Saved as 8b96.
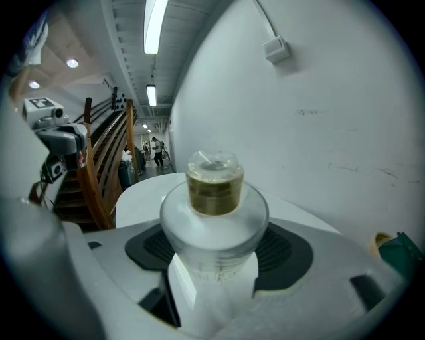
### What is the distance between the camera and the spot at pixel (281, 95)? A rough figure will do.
About 0.3 meters.

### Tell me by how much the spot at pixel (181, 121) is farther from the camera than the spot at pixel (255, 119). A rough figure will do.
The spot at pixel (181, 121) is 1.4 meters farther back.

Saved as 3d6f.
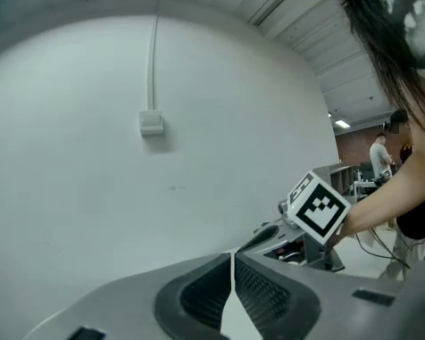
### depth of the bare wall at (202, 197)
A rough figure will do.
Depth: 0.6 meters.

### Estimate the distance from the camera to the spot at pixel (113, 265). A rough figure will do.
Looks like 0.4 meters.

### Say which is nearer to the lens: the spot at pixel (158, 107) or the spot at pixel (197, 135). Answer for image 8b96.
The closer one is the spot at pixel (197, 135).

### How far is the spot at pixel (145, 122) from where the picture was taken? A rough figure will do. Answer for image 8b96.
I'd estimate 3.8 meters.

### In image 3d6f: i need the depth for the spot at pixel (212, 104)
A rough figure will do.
0.7 meters from the camera.

